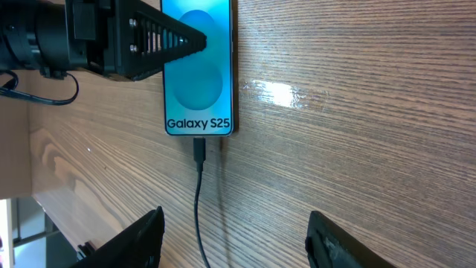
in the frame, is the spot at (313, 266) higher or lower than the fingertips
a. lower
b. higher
a
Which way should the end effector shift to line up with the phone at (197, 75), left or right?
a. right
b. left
b
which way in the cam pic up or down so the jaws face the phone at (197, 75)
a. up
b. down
a
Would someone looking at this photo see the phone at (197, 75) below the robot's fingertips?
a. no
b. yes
a
